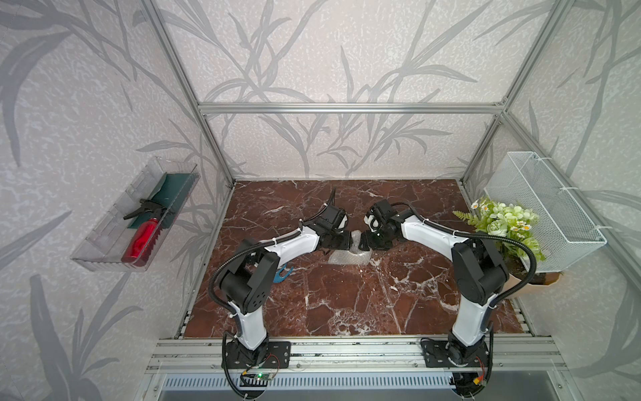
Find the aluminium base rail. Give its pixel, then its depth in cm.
(197, 355), 76.5 cm
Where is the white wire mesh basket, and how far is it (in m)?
(564, 237), 0.599 m
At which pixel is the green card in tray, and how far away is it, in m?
(180, 186), 0.700 m
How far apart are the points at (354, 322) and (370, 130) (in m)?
0.759
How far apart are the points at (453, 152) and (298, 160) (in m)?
0.732
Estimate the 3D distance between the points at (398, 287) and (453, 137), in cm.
69.9
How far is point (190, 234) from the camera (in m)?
0.950
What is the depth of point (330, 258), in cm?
92.5
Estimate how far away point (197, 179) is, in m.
0.792
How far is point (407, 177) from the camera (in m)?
1.264
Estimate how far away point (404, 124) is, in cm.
104.6
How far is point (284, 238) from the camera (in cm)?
58.1
